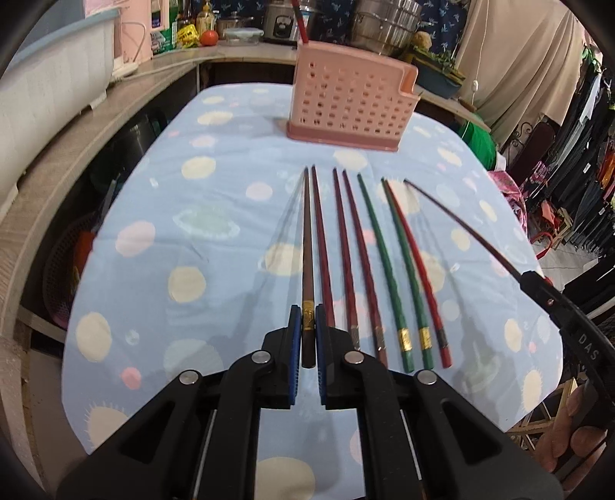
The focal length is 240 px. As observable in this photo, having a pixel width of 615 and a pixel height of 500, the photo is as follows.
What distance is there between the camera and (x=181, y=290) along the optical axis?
175mm

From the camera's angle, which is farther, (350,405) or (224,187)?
(224,187)

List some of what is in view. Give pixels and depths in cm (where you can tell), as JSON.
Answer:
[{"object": "bright red chopstick", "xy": [419, 269], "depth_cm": 22.5}, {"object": "blue spotted tablecloth", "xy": [215, 215], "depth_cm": 22.1}, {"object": "wooden counter", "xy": [77, 154]}, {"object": "brown chopstick", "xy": [306, 246]}, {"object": "pink perforated utensil basket", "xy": [350, 108], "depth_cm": 27.8}]

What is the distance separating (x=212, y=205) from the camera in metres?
0.227

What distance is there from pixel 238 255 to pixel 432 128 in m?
0.556

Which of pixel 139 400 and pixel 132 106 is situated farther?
pixel 132 106

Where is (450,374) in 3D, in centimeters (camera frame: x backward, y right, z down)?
(-16.8, 13.2, 11.6)

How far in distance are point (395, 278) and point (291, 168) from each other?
0.175 meters

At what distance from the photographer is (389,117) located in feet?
0.961

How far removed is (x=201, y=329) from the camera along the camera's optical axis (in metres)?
0.162

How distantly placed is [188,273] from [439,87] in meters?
0.997

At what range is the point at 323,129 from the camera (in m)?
0.308

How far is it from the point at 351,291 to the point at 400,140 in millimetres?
323

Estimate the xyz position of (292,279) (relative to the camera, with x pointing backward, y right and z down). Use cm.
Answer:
(-19.9, -1.3, 2.5)

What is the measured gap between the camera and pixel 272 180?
0.857 feet

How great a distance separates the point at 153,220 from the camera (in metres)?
0.205

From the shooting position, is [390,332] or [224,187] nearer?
[390,332]

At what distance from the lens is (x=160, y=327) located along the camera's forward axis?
6.09 inches
